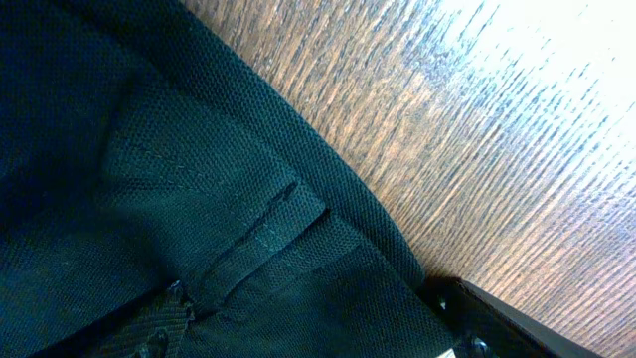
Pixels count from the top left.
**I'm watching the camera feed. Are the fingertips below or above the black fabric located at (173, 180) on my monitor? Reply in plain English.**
The fingertips appear below the black fabric located at (173, 180) in the photo.

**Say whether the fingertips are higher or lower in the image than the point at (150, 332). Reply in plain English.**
In the image, the fingertips appear higher than the point at (150, 332).

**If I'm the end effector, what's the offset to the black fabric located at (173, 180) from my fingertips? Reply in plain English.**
The move is 3.2 cm to the left, 4.0 cm up and 0.6 cm back.

